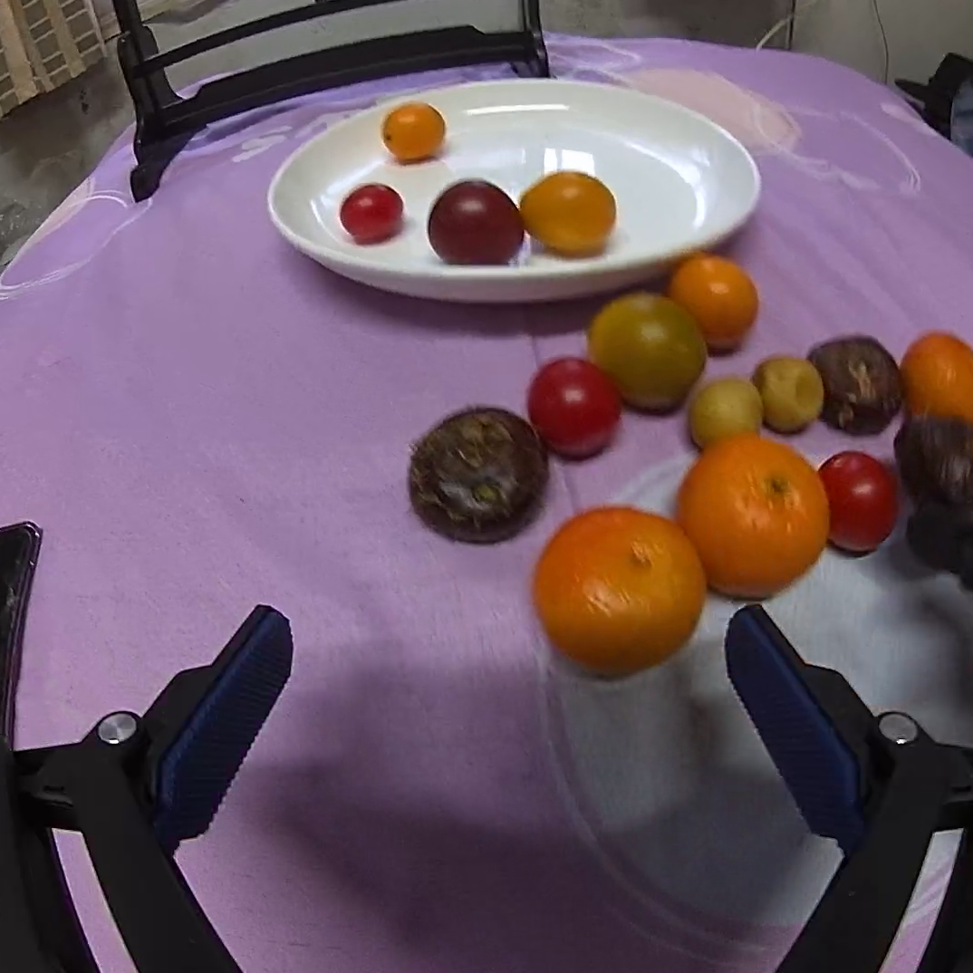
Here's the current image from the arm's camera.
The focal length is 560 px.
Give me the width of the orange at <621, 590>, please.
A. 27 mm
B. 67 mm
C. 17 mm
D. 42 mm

D

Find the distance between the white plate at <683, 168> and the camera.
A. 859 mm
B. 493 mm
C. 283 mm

C

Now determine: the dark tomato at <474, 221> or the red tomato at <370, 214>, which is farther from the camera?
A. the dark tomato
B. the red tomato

B

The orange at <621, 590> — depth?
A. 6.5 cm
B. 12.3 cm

B

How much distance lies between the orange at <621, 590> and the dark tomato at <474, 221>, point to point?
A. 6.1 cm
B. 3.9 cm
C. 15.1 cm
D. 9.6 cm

C

